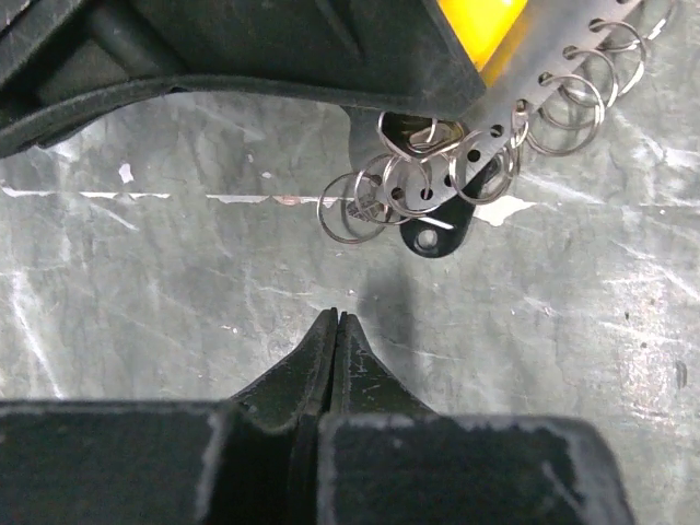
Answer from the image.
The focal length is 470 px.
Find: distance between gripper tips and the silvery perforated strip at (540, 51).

4.1 inches

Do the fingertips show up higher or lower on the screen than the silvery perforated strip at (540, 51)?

lower

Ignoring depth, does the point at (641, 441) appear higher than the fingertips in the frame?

no

